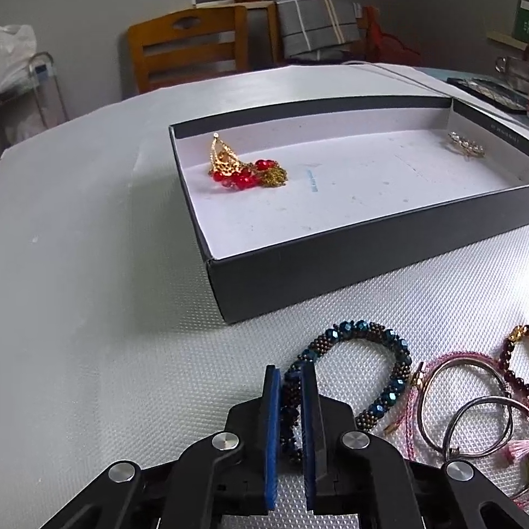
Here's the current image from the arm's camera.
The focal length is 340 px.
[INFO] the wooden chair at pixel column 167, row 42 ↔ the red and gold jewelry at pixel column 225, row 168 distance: 42 inches
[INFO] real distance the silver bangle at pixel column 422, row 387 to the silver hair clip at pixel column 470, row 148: 10 inches
